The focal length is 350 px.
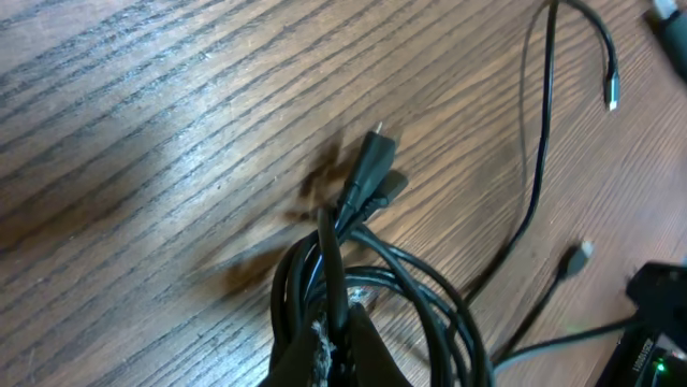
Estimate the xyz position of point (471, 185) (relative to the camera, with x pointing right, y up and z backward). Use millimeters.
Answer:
(79, 5, -216)

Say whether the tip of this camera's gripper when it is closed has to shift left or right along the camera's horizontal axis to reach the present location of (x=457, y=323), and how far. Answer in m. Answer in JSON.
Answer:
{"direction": "right", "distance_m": 0.059}

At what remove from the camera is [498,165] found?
9.01 inches

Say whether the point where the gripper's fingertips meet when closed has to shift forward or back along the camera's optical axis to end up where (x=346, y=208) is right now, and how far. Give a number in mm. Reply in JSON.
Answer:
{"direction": "forward", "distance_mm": 43}

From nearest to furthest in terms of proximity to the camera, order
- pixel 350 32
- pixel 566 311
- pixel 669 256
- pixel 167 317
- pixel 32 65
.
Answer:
pixel 32 65 < pixel 167 317 < pixel 350 32 < pixel 566 311 < pixel 669 256

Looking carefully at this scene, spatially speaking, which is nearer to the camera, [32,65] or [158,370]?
[32,65]

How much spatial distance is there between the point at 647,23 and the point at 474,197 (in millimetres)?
297

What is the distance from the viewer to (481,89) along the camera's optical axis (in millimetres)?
210

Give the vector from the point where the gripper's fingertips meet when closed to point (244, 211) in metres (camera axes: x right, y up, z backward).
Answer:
(-0.039, 0.027, -0.043)

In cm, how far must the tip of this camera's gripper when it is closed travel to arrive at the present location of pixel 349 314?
1.5

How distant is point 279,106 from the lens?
0.141 meters

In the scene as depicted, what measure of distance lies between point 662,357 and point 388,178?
1.350ft

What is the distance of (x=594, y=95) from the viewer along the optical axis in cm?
29.3

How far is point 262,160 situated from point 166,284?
0.189 feet

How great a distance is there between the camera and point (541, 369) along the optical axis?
0.974 feet

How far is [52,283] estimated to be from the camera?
4.22 inches

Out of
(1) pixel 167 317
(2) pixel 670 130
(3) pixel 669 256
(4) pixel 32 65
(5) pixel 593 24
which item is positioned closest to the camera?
(4) pixel 32 65

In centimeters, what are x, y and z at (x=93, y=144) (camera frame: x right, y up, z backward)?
(-7.9, 1.6, -10.9)

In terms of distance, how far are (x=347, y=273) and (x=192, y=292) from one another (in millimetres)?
66

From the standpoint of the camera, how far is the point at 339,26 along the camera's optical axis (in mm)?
153

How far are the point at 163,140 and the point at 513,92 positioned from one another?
0.692 ft

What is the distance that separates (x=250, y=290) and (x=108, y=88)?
0.088 m

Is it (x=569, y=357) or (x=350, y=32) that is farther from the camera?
(x=569, y=357)

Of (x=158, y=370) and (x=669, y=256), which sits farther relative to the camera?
(x=669, y=256)

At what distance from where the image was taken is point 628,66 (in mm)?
325

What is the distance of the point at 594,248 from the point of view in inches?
12.91

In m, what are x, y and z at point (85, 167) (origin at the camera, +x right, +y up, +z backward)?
(-0.081, 0.008, -0.109)
